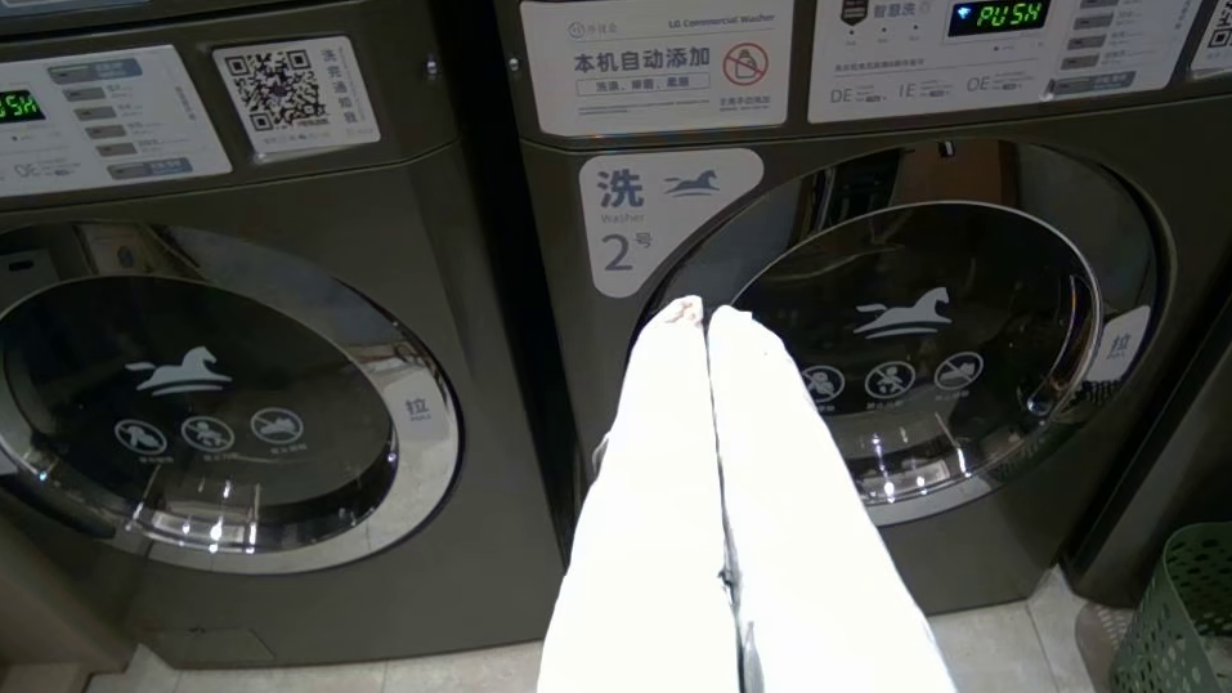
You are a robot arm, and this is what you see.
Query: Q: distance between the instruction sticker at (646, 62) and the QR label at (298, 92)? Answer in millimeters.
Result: 265mm.
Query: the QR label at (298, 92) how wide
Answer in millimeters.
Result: 98mm.
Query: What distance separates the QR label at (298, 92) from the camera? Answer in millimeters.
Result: 640mm.
